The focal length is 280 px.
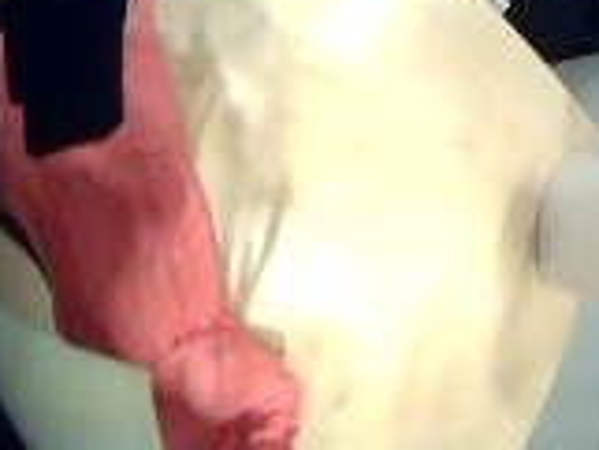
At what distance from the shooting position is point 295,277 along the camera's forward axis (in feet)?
0.554

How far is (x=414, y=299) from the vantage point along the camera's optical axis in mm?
189

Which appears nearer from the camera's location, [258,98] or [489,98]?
[258,98]

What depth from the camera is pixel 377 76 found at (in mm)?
151

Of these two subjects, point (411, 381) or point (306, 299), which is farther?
point (411, 381)

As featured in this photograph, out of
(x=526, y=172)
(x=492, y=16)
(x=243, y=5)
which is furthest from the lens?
(x=526, y=172)

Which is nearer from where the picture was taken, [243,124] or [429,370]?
[243,124]

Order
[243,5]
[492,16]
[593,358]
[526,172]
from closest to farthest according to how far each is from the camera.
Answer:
[243,5], [492,16], [526,172], [593,358]

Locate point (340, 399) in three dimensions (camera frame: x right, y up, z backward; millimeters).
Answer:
(17, -124, -193)

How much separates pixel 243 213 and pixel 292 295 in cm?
5.3

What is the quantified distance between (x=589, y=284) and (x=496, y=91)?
0.203m

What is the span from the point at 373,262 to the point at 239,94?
123mm

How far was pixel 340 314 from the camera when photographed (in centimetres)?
17.9

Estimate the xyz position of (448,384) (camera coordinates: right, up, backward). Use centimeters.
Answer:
(11.3, -15.1, -21.6)

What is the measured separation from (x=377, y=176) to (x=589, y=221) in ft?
0.628

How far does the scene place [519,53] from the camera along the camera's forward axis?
163 millimetres

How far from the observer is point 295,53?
0.141 m

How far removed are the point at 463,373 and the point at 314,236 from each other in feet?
0.629

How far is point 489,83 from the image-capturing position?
0.164m

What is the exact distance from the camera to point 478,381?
0.226 meters

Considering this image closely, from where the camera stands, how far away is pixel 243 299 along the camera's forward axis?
16.2cm

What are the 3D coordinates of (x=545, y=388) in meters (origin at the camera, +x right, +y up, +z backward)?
(0.303, -0.267, -0.276)

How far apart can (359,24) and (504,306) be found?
0.878 ft
